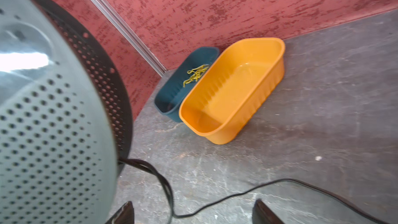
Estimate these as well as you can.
<question>fingertips to the spool at pixel <39, 134> under 6cm?</question>
<answer>no</answer>
